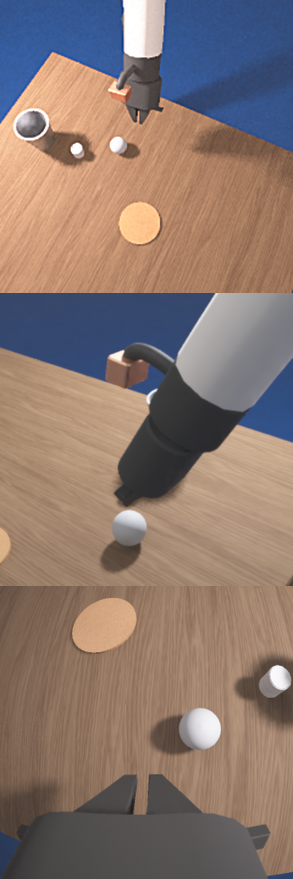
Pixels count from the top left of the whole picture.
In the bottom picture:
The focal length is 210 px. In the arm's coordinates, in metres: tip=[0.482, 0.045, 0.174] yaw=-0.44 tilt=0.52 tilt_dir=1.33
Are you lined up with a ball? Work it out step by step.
Ball: at (199, 729)
Where the gripper would land: (162, 766)
Gap right in the image ≈ 0.037 m
Gap up in the image ≈ 0.033 m
Image right, in the arm's axes = (cos(yaw), sin(yaw)) = (cos(-0.44), sin(-0.44)) = (0.905, -0.426)
Image up, in the arm's axes = (-sin(yaw), cos(yaw)) = (0.426, 0.905)
Move = gap right · image right + gap up · image up = 0.037 · (0.905, -0.426) + 0.033 · (0.426, 0.905) = (0.048, 0.014) m
New position = tip + move = (0.482, 0.045) + (0.048, 0.014) = (0.530, 0.059) m
Length of the move = √(0.048² + 0.014²) = 0.050 m
Lined up (within 0.02 m)? 0.050 ≥ 0.02, so no
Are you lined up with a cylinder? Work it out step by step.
Cylinder: at (275, 681)
Where the gripper would land: (162, 766)
Gap right in the image ≈ 0.118 m
Gap up in the image ≈ 0.075 m
Image right, in the arm's axes = (cos(yaw), sin(yaw)) = (cos(-0.44), sin(-0.44)) = (0.905, -0.426)
Image up, in the arm's axes = (-sin(yaw), cos(yaw)) = (0.426, 0.905)
Move = gap right · image right + gap up · image up = 0.118 · (0.905, -0.426) + 0.075 · (0.426, 0.905) = (0.139, 0.018) m
New position = tip + move = (0.482, 0.045) + (0.139, 0.018) = (0.621, 0.063) m
Length of the move = √(0.139² + 0.018²) = 0.140 m
Lined up (within 0.02 m)? 0.140 ≥ 0.02, so no
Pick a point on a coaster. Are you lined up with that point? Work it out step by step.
Coaster: at (104, 626)
Where the gripper would land: (162, 766)
Gap right in the image ≈ -0.068 m
Gap up in the image ≈ 0.177 m
Image right, in the arm's axes = (cos(yaw), sin(yaw)) = (cos(-0.44), sin(-0.44)) = (0.905, -0.426)
Image up, in the arm's axes = (-sin(yaw), cos(yaw)) = (0.426, 0.905)
Move = gap right · image right + gap up · image up = -0.068 · (0.905, -0.426) + 0.177 · (0.426, 0.905) = (0.014, 0.189) m
New position = tip + move = (0.482, 0.045) + (0.014, 0.189) = (0.496, 0.234) m
Length of the move = √(0.014² + 0.189²) = 0.190 m
Lined up (within 0.02 m)? 0.190 ≥ 0.02, so no
